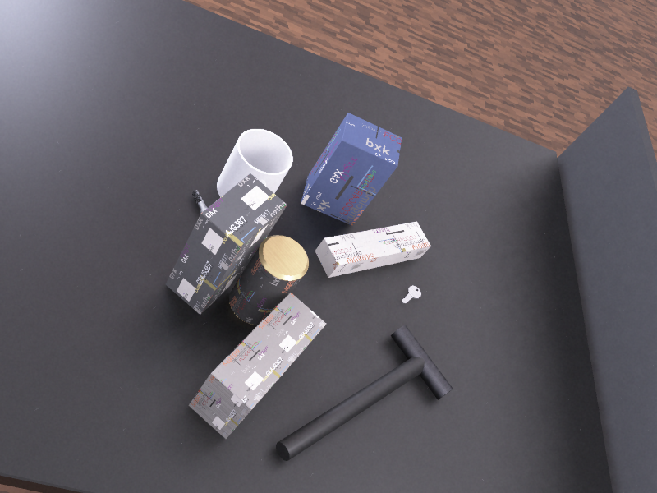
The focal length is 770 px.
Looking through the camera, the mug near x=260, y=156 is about 44.7 in away.
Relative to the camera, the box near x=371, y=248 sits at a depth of 44.7 in.
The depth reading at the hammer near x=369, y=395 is 39.5 in.
